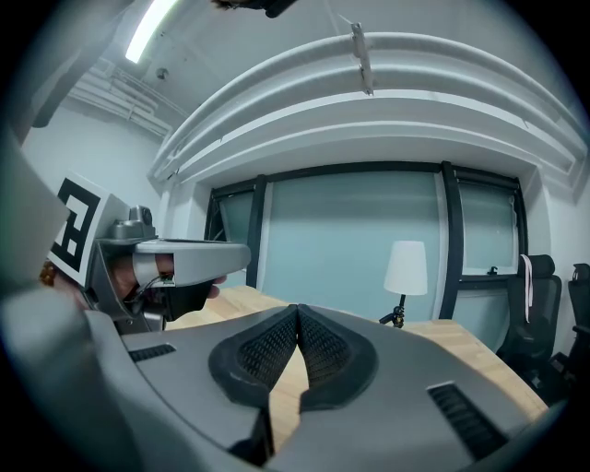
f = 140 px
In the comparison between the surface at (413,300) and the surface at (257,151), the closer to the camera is the surface at (413,300).
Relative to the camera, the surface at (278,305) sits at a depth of 73 centimeters.
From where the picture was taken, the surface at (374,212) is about 98 centimeters away.
